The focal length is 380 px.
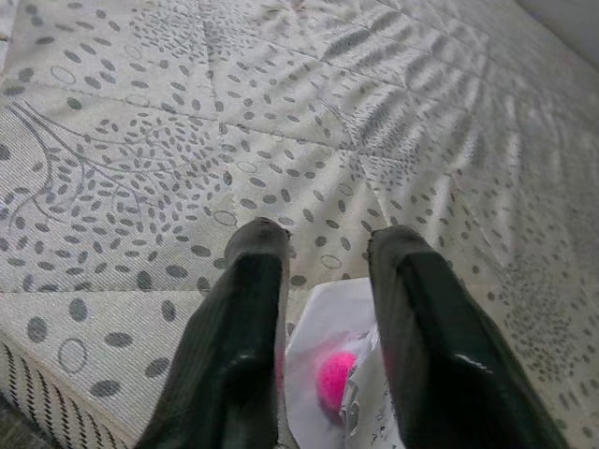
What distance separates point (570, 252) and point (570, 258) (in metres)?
0.01

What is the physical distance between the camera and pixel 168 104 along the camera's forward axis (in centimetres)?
20.8

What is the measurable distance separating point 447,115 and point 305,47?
16.2 centimetres

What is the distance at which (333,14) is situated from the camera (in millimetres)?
389

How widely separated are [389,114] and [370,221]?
0.13m

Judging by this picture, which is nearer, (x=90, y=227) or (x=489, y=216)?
(x=90, y=227)

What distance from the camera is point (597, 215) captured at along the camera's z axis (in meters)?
0.43

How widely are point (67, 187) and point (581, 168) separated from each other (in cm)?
58.6

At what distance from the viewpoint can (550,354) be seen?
0.25 m

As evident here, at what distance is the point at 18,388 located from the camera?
0.373 feet

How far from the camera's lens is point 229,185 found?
0.644ft

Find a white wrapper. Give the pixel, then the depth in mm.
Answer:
[323, 319], 175 mm

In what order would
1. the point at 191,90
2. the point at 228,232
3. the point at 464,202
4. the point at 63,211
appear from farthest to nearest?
the point at 464,202 → the point at 191,90 → the point at 228,232 → the point at 63,211

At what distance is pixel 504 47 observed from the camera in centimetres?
67.8

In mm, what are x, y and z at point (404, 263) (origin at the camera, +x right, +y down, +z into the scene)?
(22, 8, 78)

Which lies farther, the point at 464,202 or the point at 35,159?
the point at 464,202

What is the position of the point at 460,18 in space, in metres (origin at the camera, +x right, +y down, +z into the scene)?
(0.277, -0.347, 0.643)

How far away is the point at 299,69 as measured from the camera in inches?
11.59
